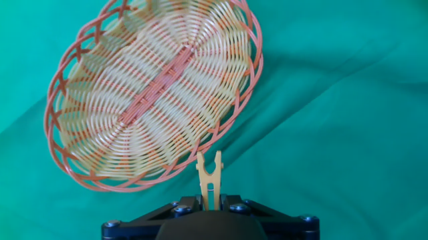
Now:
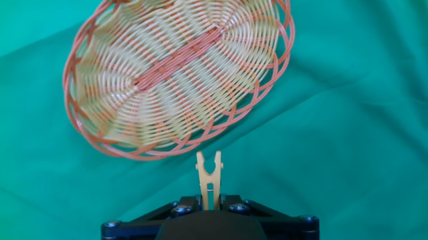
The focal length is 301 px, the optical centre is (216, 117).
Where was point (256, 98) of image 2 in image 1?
[237, 109]
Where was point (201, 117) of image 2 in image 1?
[189, 138]
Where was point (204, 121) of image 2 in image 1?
[192, 142]
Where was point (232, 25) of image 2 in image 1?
[201, 40]
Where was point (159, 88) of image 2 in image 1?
[145, 118]
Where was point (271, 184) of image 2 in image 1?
[298, 195]
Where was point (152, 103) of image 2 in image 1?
[141, 133]
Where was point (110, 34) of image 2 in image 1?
[86, 81]
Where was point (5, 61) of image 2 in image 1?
[18, 124]
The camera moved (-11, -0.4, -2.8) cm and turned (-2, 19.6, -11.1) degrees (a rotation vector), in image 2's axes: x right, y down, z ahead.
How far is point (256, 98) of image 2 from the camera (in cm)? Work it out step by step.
Match in image 1: (237, 109)
Lens distortion: small
Corrected for the turn = (237, 109) rotated by (2, -19.6, 11.1) degrees = (135, 92)
Disparity in x = 135 - 256 = -121 px
Pixels from centre = 135 - 216 = -81 px
Depth = (focal length * move right - pixels from centre * move ahead) / disparity = (301 * (-11) - (-81) * (-2.8)) / (-121) = (-3311 - 226.8) / (-121) = -3537.8 / (-121) = 29.2 cm
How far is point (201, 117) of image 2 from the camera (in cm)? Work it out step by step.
Match in image 1: (189, 138)
Lens distortion: small
Corrected for the turn = (189, 138) rotated by (2, -19.6, 11.1) degrees = (75, 112)
Disparity in x = 75 - 201 = -126 px
Pixels from centre = 75 - 216 = -141 px
Depth = (focal length * move right - pixels from centre * move ahead) / disparity = (301 * (-11) - (-141) * (-2.8)) / (-126) = (-3311 - 394.8) / (-126) = -3705.8 / (-126) = 29.4 cm
